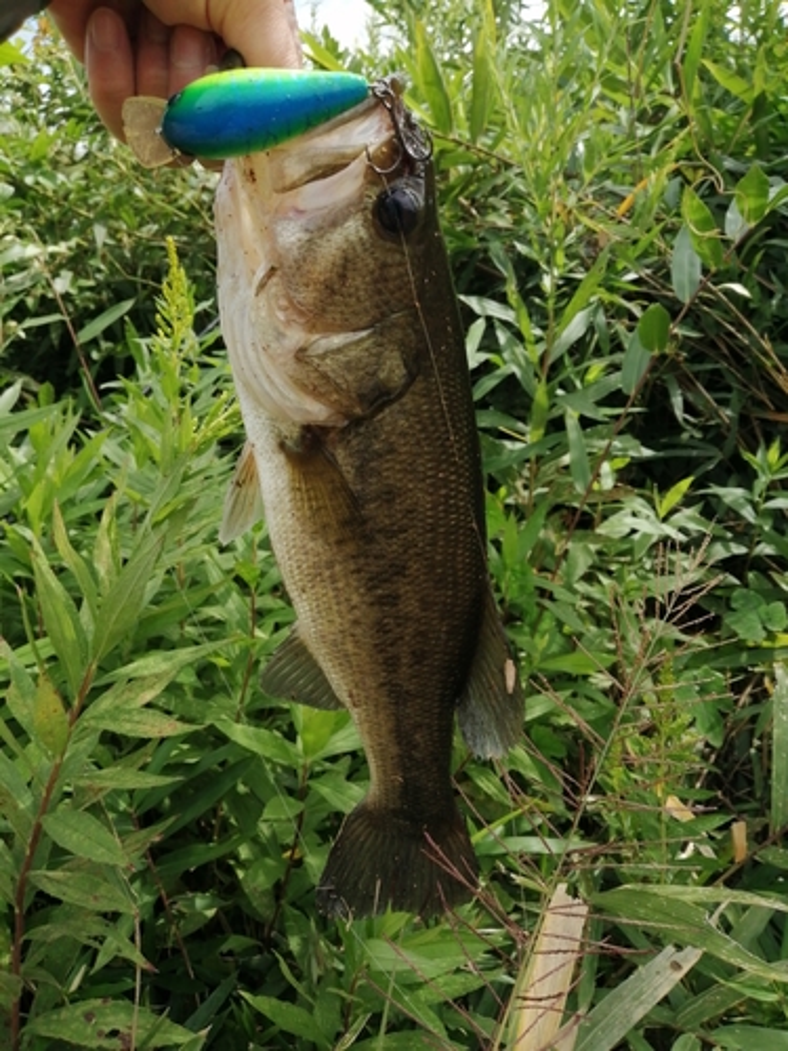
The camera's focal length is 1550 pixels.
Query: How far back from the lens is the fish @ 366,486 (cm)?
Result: The fish @ 366,486 sits about 63 cm away.
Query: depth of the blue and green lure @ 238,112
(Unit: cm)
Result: Looks like 53 cm.
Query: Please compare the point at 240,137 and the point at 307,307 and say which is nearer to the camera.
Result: Pretty sure it's the point at 240,137.
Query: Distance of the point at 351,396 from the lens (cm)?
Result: 63 cm from the camera.
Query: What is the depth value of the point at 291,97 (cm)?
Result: Somewhere near 54 cm.
